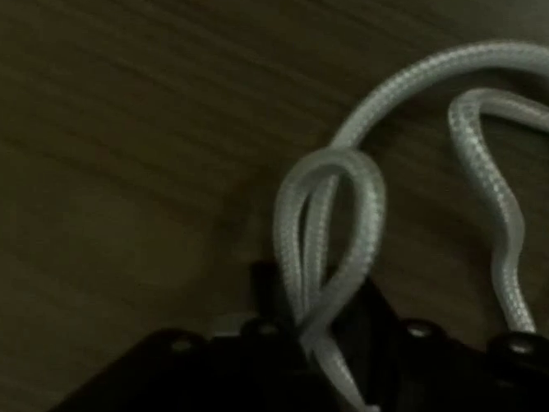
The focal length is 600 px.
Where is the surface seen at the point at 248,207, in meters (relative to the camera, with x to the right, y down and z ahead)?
(-0.007, 0.000, 0.166)

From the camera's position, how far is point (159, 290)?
169mm

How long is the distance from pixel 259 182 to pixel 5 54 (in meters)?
0.074

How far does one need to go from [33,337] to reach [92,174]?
5.2cm

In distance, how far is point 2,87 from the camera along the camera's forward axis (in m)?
0.151

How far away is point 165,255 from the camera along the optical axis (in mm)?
167

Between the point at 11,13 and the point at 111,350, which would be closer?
the point at 11,13

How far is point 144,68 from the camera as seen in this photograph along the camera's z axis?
0.155 meters

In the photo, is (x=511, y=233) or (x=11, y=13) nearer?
(x=11, y=13)

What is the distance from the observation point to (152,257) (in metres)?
0.166

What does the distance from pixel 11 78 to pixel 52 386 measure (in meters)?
0.090

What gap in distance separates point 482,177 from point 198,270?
80 millimetres

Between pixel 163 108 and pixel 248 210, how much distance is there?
36mm

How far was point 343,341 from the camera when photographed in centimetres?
16.6

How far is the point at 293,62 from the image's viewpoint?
6.26 inches

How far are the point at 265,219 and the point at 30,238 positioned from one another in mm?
66

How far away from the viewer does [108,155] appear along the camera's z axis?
0.159m

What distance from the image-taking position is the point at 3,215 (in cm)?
15.9

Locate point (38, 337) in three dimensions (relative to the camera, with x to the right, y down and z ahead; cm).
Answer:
(-6.9, 3.8, 16.8)

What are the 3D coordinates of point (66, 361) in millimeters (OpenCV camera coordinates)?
(-61, 46, 170)
